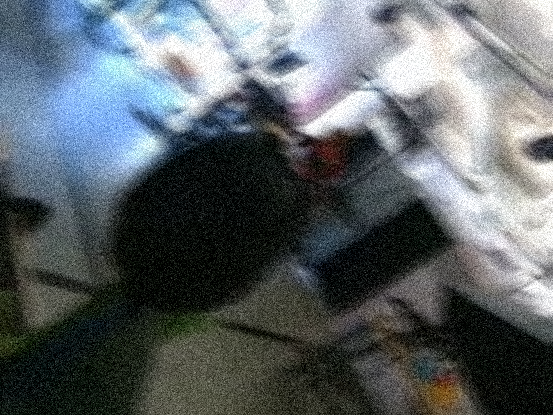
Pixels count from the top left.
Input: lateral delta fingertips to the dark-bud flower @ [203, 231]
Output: 25 mm left
